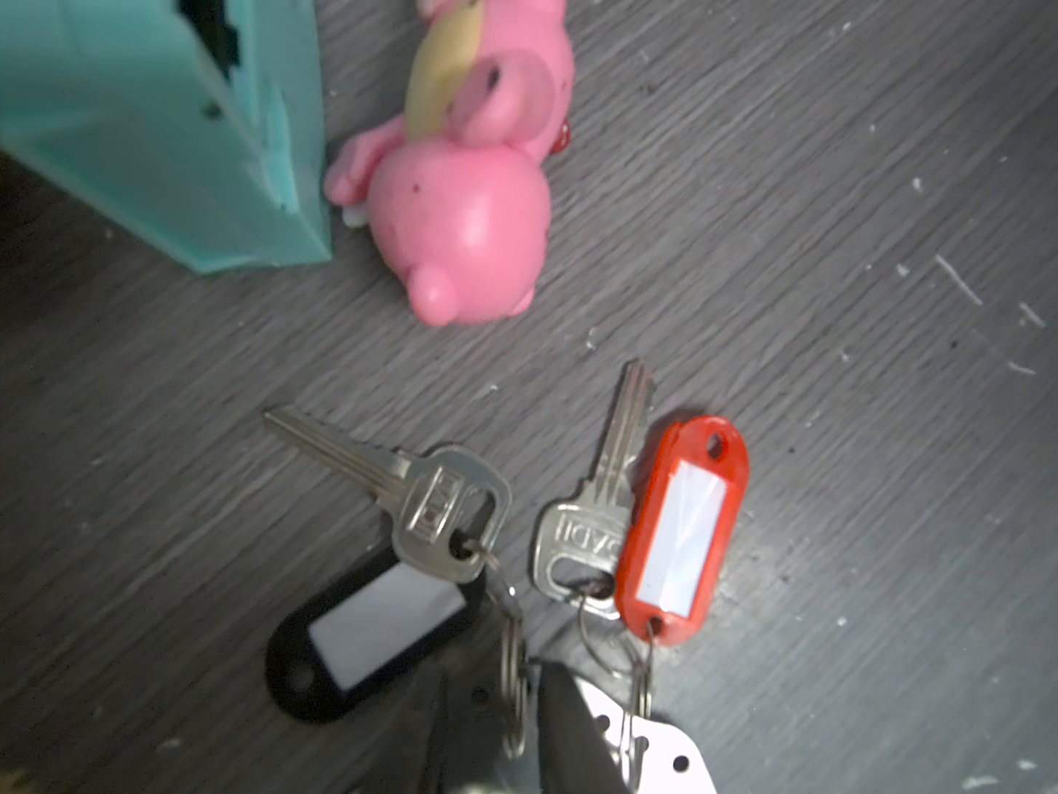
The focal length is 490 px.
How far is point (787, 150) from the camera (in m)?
0.120
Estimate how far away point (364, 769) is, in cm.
10.2
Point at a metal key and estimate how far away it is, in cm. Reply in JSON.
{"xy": [430, 489], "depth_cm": 10.4}
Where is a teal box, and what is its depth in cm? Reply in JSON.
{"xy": [153, 101], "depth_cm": 5.2}
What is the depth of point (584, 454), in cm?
11.1
